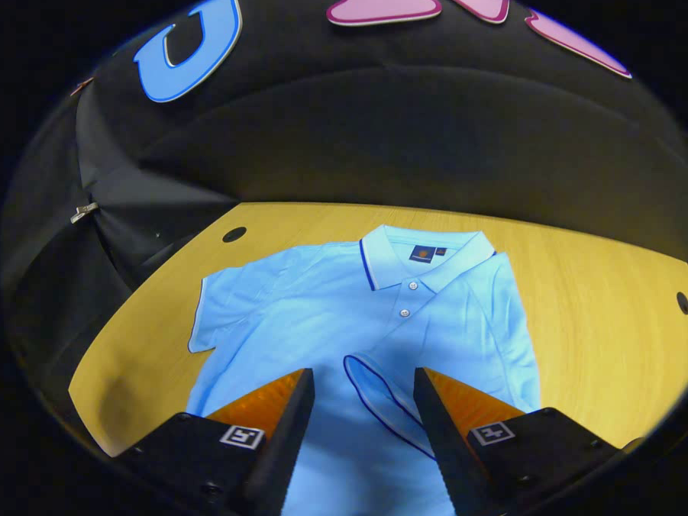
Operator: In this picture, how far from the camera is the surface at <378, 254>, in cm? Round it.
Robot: 31 centimeters
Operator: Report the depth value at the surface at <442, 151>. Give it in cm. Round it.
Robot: 26 centimeters
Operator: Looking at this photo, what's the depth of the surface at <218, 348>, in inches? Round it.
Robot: 9 inches
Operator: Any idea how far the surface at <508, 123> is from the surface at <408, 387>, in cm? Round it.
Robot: 32 centimeters
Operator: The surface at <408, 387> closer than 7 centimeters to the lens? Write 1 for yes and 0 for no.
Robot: 0
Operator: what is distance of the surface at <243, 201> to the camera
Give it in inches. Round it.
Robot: 21 inches
